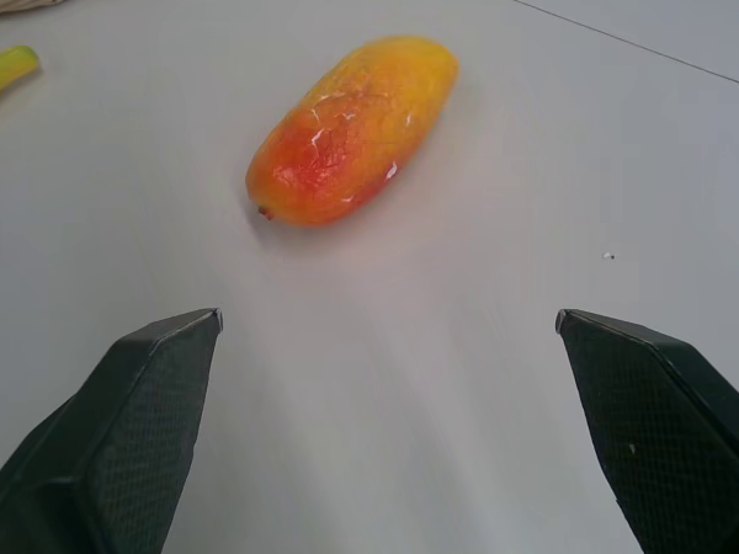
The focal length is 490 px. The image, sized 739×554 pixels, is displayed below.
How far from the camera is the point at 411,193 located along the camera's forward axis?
0.804 ft

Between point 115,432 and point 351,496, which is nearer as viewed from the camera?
point 115,432

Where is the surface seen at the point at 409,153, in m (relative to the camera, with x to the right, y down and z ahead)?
(0.018, -0.056, 0.220)

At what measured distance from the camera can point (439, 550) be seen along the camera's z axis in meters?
0.170

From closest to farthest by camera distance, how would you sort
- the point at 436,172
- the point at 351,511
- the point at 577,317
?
the point at 577,317, the point at 351,511, the point at 436,172

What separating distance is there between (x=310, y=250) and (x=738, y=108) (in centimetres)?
25.0

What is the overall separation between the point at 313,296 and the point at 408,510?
98 millimetres

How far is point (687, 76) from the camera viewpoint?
28.7 cm

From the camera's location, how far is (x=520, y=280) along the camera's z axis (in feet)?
0.721

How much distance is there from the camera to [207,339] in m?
0.094

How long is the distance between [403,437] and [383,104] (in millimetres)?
139

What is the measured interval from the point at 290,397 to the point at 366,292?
0.058 m

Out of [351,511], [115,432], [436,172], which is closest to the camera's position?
[115,432]

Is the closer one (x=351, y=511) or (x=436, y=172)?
(x=351, y=511)

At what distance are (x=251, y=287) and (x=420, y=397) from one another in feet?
0.303

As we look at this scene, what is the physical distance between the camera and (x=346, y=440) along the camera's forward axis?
7.47 inches

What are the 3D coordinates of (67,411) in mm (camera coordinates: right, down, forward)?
(-39, 17, 60)

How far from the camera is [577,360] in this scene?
9.7 cm

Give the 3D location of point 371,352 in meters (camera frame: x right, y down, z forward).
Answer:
(0.001, 0.032, 0.208)

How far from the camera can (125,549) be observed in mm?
59

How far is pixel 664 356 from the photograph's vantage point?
0.235 ft

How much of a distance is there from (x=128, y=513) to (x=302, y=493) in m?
0.130
